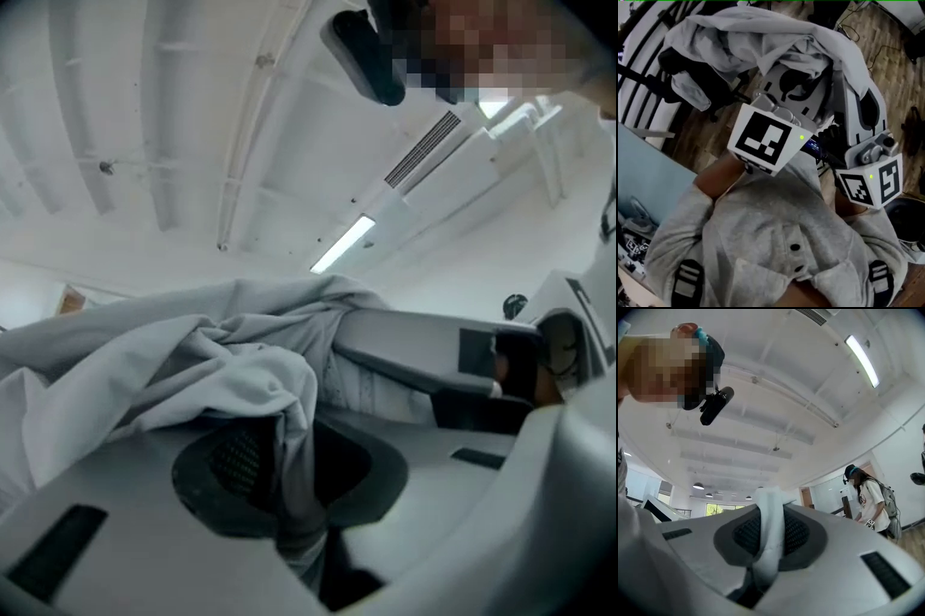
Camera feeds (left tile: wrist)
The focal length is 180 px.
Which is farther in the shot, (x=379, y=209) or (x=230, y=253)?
(x=230, y=253)

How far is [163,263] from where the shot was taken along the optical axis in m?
2.393

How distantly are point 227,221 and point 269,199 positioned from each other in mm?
726

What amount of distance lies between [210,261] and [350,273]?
2.573m

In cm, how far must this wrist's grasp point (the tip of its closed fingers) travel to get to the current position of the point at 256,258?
343.5

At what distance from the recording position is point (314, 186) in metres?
2.043

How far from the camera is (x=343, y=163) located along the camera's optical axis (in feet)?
5.716

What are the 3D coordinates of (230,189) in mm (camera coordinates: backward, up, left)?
(-1910, 1506, 931)

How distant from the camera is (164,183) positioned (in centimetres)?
179.1

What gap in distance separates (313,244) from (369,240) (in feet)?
3.040

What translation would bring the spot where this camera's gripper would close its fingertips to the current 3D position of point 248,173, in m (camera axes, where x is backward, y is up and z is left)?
(-1.604, 1.608, 0.624)

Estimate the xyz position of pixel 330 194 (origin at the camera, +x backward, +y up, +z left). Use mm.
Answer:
(-2134, 1458, -315)

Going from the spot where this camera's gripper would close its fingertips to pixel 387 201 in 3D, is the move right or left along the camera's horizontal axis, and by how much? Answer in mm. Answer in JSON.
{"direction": "right", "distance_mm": 987}

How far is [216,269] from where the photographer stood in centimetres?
282.5

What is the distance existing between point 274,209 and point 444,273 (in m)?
2.534

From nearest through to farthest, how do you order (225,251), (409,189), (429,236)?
1. (409,189)
2. (429,236)
3. (225,251)

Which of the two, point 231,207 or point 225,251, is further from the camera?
point 225,251

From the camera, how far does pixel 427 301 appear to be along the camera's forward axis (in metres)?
2.495

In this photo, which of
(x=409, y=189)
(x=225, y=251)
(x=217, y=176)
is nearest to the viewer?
(x=409, y=189)

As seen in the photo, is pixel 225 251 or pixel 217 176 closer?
pixel 217 176

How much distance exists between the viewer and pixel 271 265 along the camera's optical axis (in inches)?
132.49

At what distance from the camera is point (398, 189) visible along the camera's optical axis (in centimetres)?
144.1

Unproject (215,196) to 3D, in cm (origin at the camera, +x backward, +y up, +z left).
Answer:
(-214.9, 161.8, 128.8)

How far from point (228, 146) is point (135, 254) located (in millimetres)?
2345

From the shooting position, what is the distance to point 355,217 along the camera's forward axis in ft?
7.501

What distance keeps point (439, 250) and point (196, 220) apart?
3.803 meters
